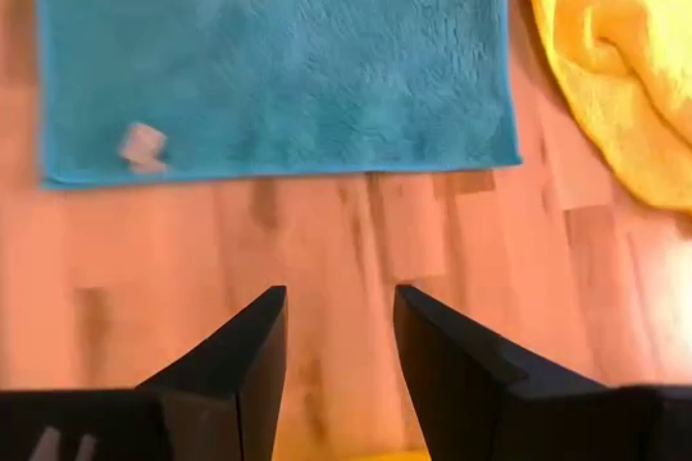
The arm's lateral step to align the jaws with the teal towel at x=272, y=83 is 0.031 meters left.
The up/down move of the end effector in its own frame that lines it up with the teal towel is 0.051 meters up.
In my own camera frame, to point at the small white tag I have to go up.
